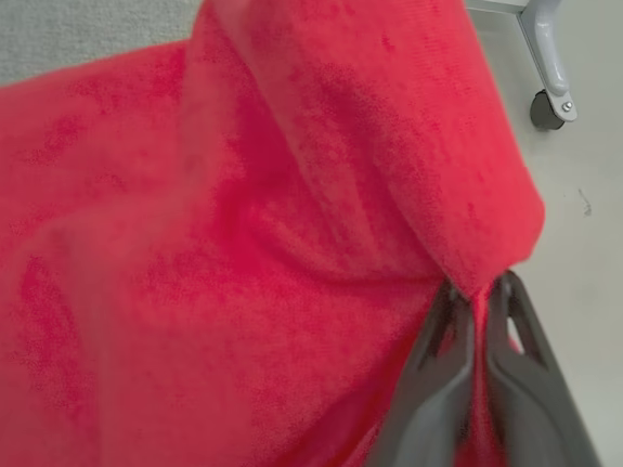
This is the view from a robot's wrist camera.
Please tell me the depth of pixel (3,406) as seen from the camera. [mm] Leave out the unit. 167
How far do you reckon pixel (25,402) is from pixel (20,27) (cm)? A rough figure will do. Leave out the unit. 14
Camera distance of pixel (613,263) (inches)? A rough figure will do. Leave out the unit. 18
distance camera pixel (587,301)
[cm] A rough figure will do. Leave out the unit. 43
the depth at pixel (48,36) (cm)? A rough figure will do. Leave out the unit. 23
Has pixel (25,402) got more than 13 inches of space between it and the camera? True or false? false
